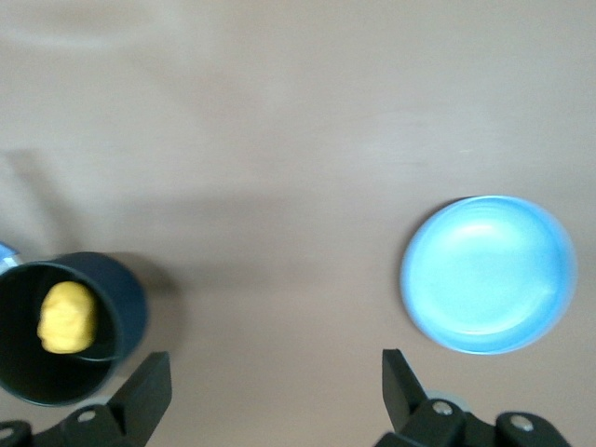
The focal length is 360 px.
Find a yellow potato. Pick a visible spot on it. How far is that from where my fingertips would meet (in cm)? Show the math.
Where the fingertips would meet: at (276, 356), depth ≈ 16.4 cm
Yellow potato: at (69, 312), depth ≈ 41.4 cm
Forward = object depth - fingertip depth = 41.4 - 16.4 = 25.0 cm
Right of the fingertips ≈ -25.7 cm
Down from the fingertips ≈ 4.2 cm
Total distance = sqrt(forward^2 + right^2 + down^2) = sqrt(25.0^2 + (-25.7)^2 + 4.2^2) = 36.1 cm
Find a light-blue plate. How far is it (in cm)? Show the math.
Location: (489, 269)
Opposite edges: (488, 196), (488, 353)
Apparent size = 353 - 196 = 157 px
Real size ≈ 19.9 cm
Depth = focal length * real size / apparent size = 360 * 19.9 / 157 = 45.6 cm
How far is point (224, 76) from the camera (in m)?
0.437
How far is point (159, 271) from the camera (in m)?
0.473
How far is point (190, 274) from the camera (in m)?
0.472
